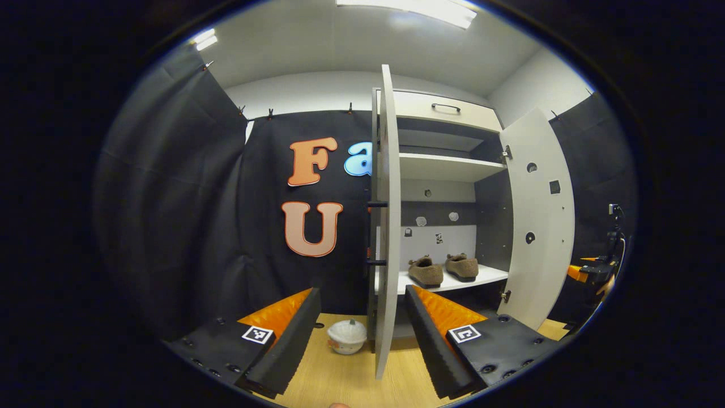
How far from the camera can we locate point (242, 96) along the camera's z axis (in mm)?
1678

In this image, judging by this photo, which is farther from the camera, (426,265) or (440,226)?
(440,226)

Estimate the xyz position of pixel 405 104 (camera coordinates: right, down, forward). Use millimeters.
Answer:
(161, -428, 558)

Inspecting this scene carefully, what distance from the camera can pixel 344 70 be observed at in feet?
5.588

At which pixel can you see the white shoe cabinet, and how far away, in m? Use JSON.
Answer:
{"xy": [442, 113], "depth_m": 0.548}

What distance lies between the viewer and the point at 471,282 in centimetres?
49.2

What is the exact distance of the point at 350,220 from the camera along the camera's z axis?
36.51 inches

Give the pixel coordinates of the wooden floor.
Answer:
[340, 379]

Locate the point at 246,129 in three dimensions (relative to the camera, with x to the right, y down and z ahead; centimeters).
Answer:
(-81.0, -61.7, 98.0)

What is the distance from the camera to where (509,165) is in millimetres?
508

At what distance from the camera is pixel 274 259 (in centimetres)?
92.2

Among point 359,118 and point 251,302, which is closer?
point 251,302

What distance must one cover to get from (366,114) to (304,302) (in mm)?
1242

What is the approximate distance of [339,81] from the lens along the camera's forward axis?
5.540ft

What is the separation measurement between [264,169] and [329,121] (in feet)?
1.771

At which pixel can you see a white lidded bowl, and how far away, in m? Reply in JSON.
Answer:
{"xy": [347, 335], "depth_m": 0.461}

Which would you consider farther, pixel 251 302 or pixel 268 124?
pixel 268 124

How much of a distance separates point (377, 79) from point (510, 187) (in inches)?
80.30

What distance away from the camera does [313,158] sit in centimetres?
97.0

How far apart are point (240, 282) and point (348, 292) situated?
1.951 ft
